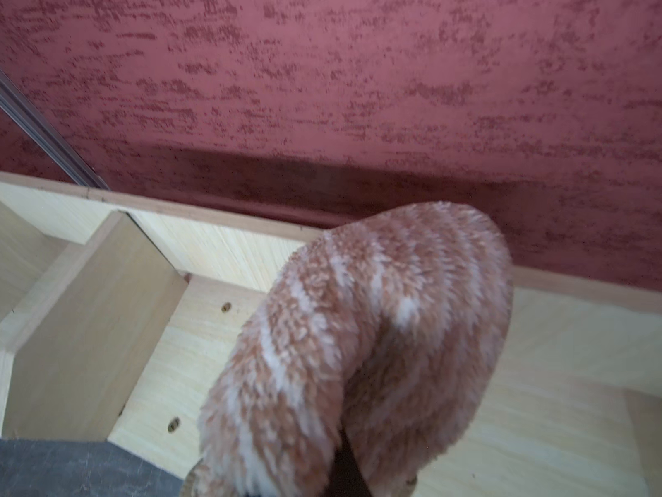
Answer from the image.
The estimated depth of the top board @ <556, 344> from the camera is 7.3 inches.
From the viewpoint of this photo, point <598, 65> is 11.1 inches away.
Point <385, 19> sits 11.1 inches from the camera.
